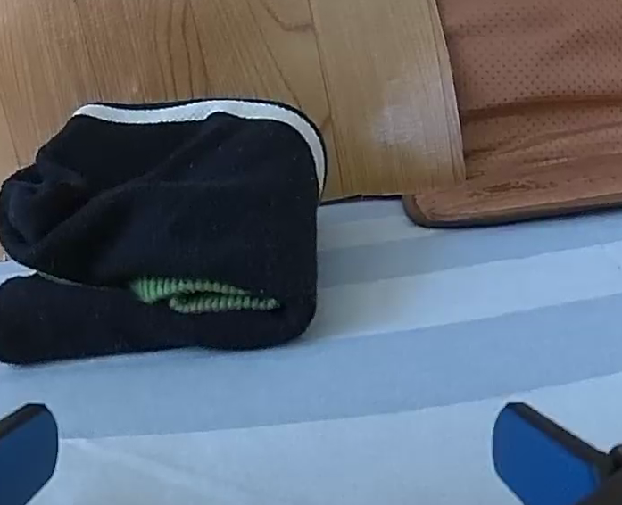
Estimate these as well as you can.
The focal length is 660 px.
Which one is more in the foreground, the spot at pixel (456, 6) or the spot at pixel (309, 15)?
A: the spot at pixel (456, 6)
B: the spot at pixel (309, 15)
B
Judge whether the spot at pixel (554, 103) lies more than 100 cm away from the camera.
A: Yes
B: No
B
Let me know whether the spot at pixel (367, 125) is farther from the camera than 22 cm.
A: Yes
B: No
A
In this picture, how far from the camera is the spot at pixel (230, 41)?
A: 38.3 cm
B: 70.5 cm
A
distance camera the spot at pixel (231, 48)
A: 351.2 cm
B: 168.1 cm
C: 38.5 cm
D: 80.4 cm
C
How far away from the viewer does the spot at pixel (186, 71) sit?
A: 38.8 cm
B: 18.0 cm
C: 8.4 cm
A
